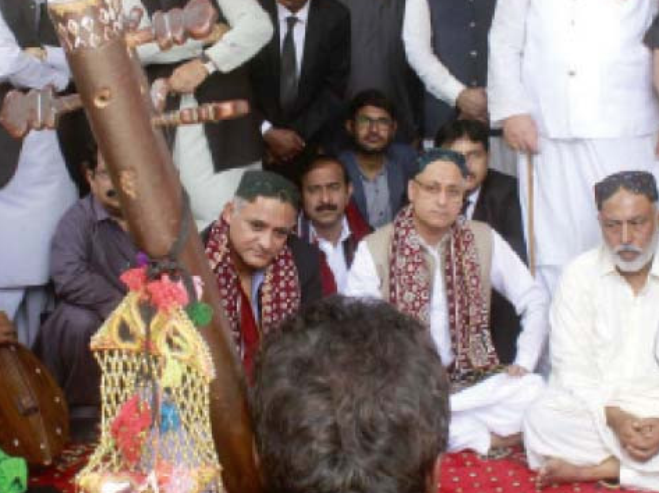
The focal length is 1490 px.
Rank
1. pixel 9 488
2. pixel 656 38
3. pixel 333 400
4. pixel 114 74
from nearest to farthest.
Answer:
pixel 333 400 < pixel 114 74 < pixel 9 488 < pixel 656 38

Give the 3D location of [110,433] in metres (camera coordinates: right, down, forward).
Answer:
(-0.34, 0.29, 2.32)

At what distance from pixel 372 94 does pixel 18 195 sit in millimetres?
1475

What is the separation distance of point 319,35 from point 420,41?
409 mm

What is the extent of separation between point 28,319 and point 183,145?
87cm

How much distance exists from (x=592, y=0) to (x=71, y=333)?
2.21 m

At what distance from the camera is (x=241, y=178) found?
5000mm

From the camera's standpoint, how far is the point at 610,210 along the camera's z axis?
4.85 meters

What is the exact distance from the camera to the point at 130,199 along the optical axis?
220 cm

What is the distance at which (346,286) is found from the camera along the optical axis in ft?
17.6

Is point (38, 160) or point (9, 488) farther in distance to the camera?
point (38, 160)

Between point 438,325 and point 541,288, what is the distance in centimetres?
39

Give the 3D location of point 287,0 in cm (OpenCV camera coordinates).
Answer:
(-17, -100, 605)

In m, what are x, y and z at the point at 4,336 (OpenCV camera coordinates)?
(-0.99, 0.27, 4.58)

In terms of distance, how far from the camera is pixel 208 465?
230 centimetres

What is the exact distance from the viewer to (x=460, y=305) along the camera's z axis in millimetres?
5219

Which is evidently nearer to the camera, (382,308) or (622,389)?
(382,308)

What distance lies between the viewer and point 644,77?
533cm

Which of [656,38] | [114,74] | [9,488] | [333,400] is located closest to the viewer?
[333,400]

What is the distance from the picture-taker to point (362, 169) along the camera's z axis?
5936mm

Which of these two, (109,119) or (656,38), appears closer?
(109,119)

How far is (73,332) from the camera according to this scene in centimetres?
526

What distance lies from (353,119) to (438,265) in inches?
36.9
